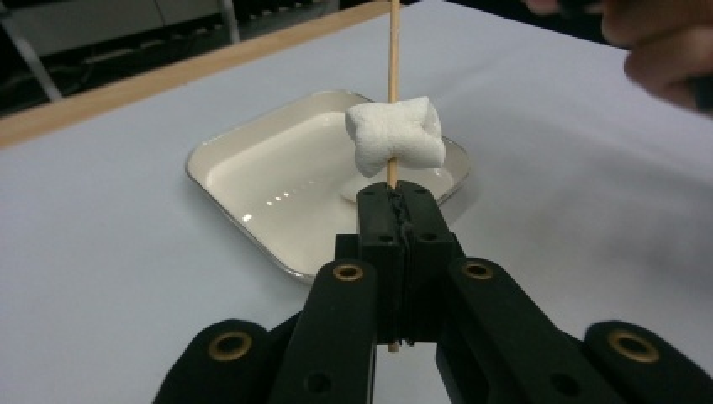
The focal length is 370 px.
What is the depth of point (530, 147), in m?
0.287
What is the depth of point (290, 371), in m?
0.049
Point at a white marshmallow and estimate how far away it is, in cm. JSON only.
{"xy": [396, 137], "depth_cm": 11.4}
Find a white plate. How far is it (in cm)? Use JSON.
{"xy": [254, 169], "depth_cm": 26.1}
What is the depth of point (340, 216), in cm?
23.0
